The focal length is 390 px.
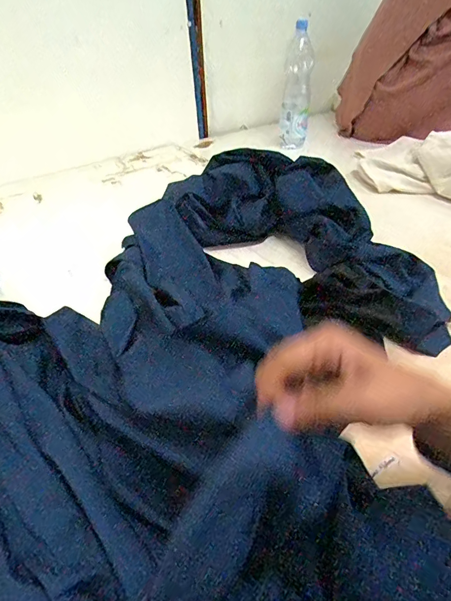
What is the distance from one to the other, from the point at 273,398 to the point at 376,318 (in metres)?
0.354

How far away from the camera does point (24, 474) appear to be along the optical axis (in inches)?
14.66

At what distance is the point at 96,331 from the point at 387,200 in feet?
2.357

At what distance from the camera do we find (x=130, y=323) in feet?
1.639

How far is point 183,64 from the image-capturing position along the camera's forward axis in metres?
1.204

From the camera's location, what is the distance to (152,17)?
44.94 inches

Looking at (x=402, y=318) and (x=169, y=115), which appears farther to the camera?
(x=169, y=115)

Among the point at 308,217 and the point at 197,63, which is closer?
the point at 308,217

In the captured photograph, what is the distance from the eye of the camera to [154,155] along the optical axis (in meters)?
1.191

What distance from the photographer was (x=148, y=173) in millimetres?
1093

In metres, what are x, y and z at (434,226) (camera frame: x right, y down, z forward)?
(0.441, -0.155, 0.817)

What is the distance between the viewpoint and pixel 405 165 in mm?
951

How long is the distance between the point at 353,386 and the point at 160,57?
4.207ft

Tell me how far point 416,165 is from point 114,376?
2.854ft

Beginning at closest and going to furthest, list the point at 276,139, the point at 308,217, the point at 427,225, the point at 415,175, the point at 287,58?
the point at 308,217
the point at 427,225
the point at 415,175
the point at 287,58
the point at 276,139

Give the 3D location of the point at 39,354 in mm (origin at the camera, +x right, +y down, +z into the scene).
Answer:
(-230, 67, 481)

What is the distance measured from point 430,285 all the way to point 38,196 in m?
0.930

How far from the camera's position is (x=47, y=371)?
463 mm

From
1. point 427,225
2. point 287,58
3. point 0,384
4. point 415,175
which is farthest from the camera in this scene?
point 287,58

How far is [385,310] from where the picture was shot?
550mm

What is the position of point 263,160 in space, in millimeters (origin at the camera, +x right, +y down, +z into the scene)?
(76, -284, 787)

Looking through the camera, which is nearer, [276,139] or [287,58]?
[287,58]

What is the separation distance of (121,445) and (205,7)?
130.2 centimetres
